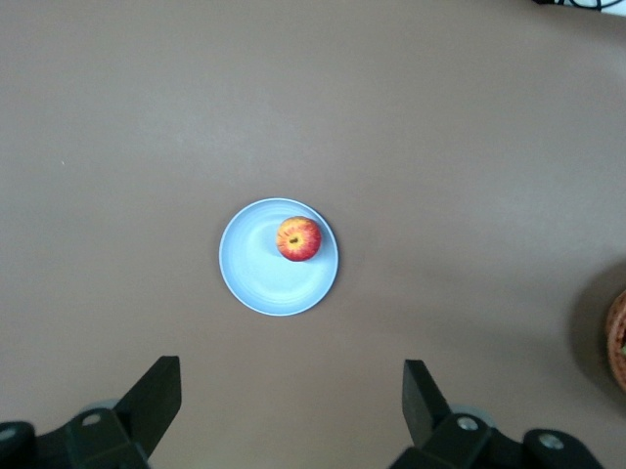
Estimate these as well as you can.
comparing the apple @ column 298, row 236 and the light blue plate @ column 275, row 285, the one that's actually smaller is the apple.
The light blue plate @ column 275, row 285 reaches the apple @ column 298, row 236 after moving, by the camera's directions, 0.044 m right, 0.085 m up and 0.068 m back.
